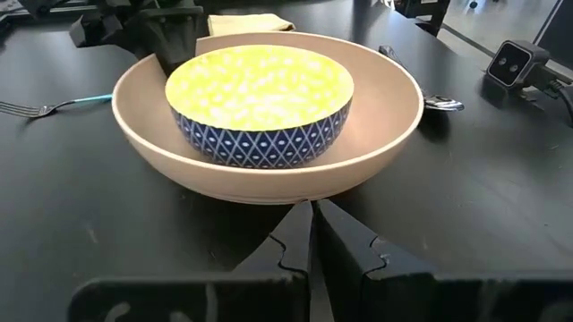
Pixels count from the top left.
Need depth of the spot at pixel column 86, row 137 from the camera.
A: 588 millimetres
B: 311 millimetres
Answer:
B
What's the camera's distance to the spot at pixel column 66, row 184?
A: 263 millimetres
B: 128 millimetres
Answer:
A
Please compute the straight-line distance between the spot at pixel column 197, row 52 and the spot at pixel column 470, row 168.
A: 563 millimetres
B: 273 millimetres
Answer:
B
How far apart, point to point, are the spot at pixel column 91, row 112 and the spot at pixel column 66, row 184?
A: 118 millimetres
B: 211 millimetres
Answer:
A
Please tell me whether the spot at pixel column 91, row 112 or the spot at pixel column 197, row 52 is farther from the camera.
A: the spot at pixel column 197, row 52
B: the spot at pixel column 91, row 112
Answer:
B
